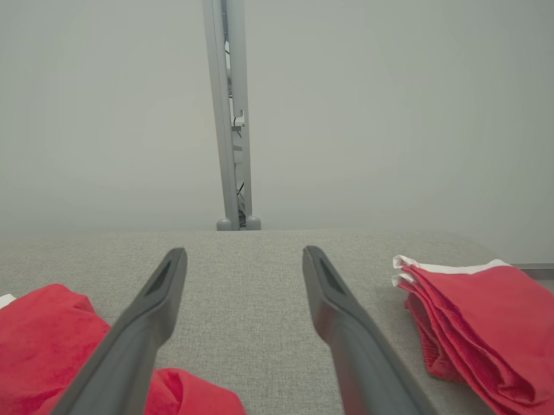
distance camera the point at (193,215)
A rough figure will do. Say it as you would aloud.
Seven hundred thirty-eight millimetres.
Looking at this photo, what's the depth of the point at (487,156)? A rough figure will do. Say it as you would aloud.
Seven hundred twenty-two millimetres.
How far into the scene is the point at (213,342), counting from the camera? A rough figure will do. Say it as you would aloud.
Two hundred forty-five millimetres.
